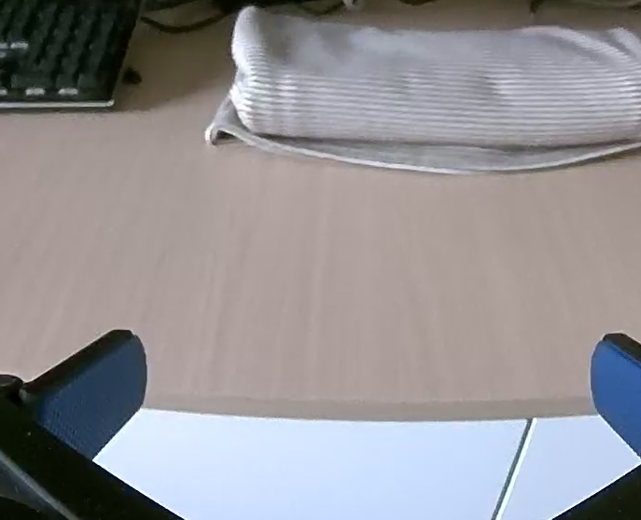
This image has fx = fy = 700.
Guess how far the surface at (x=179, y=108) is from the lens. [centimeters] Depth: 49.6 cm.
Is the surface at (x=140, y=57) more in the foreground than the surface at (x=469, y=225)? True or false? False.
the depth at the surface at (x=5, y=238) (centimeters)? Somewhere near 37.7 cm.
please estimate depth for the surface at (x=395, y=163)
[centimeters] About 42.8 cm from the camera.
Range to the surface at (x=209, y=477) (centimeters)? I'd say 33.8 cm.
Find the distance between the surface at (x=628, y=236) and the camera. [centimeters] 38.3 cm.
